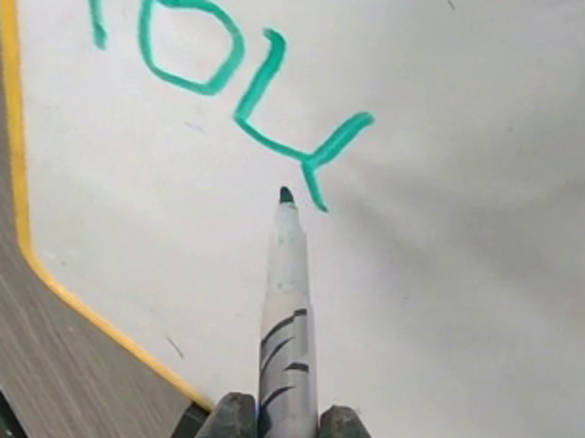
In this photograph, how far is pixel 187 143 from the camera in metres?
0.22

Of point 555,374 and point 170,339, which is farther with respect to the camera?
point 170,339

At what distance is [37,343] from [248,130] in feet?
0.76

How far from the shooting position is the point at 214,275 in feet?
0.85

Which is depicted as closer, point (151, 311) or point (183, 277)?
point (183, 277)

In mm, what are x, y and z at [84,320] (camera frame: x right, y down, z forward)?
(-96, 48, 382)

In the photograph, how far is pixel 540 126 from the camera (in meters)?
0.15

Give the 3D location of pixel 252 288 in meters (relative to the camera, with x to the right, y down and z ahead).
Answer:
(-0.012, 0.021, 0.249)

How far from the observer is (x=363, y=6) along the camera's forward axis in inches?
6.18

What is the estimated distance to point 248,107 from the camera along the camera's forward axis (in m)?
0.19

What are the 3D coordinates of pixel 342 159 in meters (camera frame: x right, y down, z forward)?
(0.011, -0.013, 0.188)

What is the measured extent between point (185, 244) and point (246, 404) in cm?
11.9

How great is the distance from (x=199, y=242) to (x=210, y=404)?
0.10 m

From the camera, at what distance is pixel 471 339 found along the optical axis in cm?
20.8

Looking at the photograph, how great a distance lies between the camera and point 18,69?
237mm

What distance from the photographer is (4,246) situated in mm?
386

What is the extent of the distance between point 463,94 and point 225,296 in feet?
0.42

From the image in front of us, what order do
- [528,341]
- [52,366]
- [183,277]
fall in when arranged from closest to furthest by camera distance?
[528,341] < [183,277] < [52,366]

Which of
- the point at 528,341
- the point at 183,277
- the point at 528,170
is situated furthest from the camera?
the point at 183,277

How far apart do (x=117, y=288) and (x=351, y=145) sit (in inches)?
6.02

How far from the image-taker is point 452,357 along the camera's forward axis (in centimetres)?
21.7

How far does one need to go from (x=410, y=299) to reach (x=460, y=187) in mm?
45

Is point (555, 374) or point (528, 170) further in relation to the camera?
point (555, 374)
